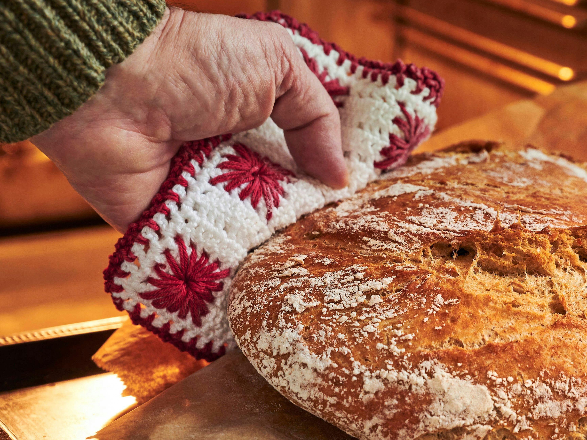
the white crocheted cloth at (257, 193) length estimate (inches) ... 7.2
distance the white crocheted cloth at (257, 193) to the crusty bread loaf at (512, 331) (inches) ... 5.8
